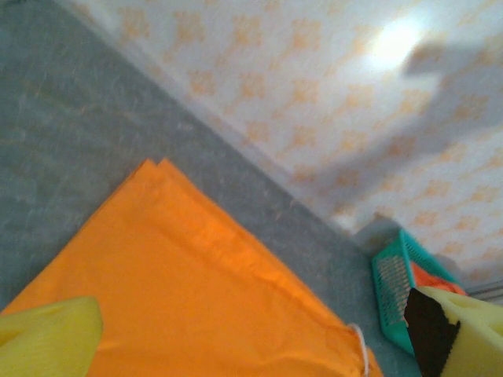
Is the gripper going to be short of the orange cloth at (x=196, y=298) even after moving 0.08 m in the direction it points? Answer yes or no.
Yes.
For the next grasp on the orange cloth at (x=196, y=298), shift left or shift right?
left
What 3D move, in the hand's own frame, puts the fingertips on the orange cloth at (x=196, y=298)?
Left: 0.064 m, down: 0.200 m, forward: 0.198 m.
